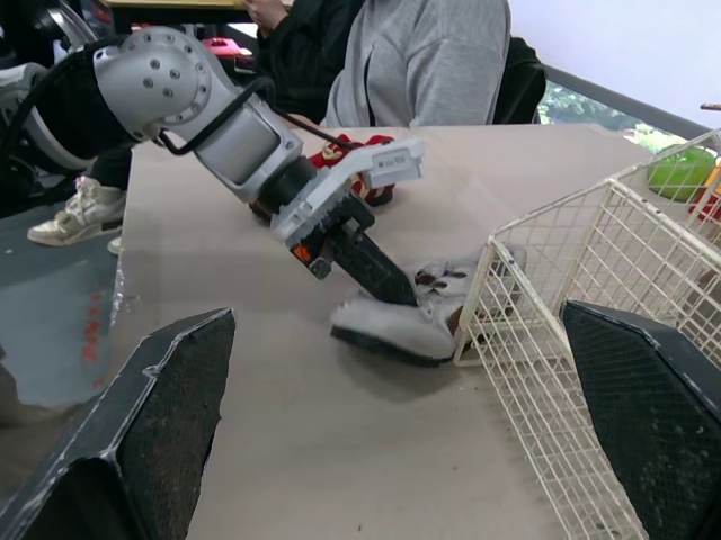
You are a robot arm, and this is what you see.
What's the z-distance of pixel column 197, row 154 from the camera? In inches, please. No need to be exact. Approx. 11 in
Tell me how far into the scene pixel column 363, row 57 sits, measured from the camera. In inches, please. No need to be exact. Approx. 33 in
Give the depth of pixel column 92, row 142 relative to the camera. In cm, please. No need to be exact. Approx. 28 cm
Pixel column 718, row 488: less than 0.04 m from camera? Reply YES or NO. NO
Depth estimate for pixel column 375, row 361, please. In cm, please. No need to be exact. Approx. 29 cm
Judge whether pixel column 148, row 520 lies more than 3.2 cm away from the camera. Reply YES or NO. YES
